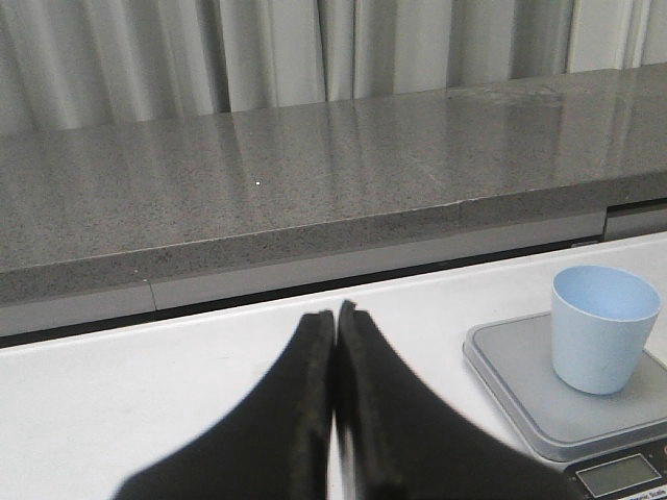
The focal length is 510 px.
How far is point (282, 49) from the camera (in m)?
1.096
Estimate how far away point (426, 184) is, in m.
0.672
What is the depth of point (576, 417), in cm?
39.6
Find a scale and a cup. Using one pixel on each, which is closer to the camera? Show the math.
Scale: pixel (521, 391), depth ~ 42.1 cm
Cup: pixel (603, 328), depth ~ 37.2 cm
Comparison: 37.2 < 42.1
Answer: cup
